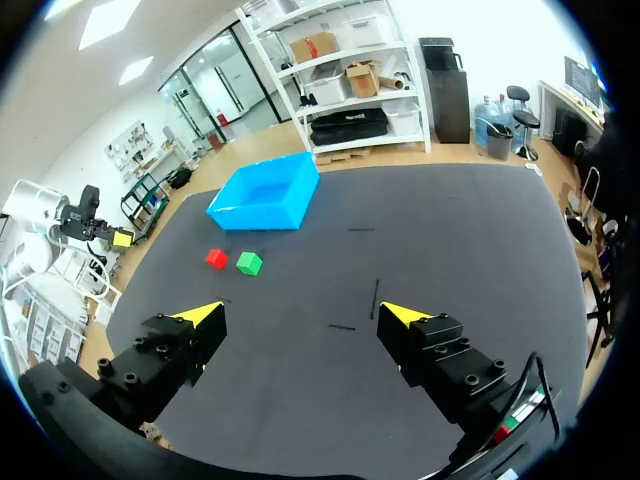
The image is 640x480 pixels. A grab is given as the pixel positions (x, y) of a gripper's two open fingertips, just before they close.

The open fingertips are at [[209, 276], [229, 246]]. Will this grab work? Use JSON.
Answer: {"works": true}

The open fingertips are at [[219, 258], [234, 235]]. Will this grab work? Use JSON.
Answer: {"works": false, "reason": "finger_hits_object"}

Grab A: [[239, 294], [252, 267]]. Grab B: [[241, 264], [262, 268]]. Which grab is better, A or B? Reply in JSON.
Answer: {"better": "B", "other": "finger_hits_object"}

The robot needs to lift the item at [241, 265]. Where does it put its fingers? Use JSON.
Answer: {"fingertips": [[245, 283], [261, 251]]}

